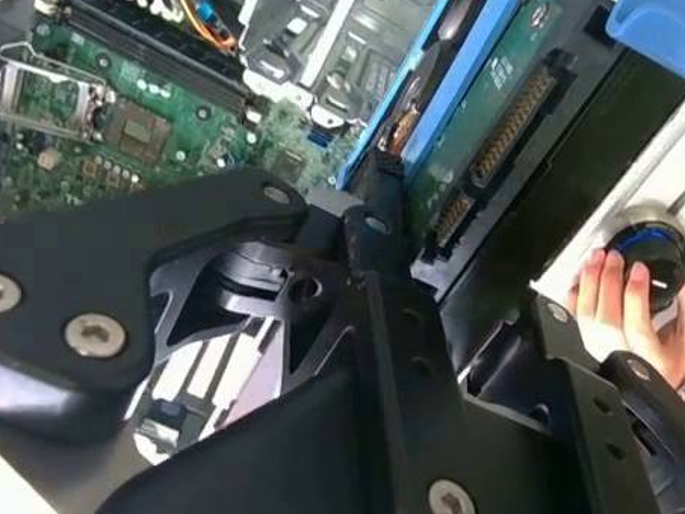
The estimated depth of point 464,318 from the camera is 129 millimetres.
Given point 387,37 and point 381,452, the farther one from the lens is point 387,37.
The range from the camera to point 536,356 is 110 millimetres.
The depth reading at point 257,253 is 105 millimetres.
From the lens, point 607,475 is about 76 millimetres away.
